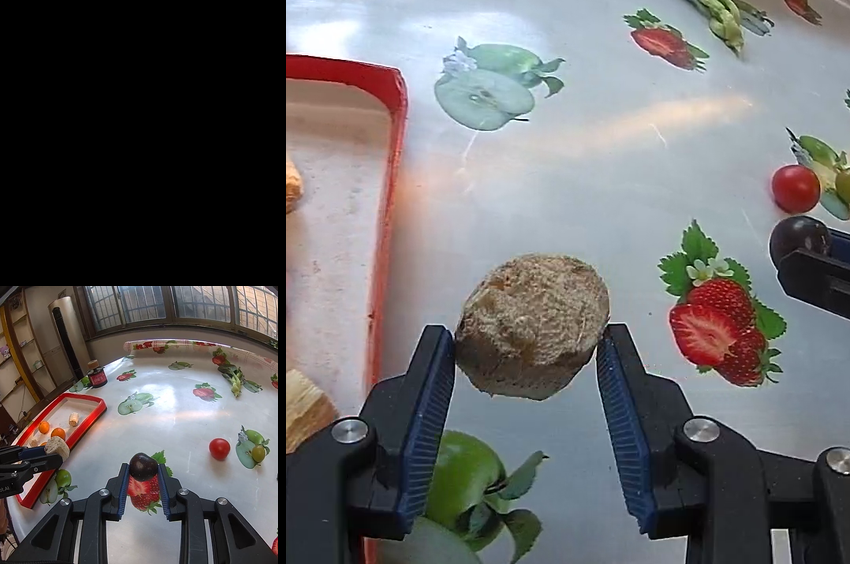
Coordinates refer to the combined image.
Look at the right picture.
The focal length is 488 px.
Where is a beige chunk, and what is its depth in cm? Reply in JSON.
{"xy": [533, 327], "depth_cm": 11.2}
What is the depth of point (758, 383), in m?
0.21
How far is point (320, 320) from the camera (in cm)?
18.1
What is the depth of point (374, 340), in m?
0.15
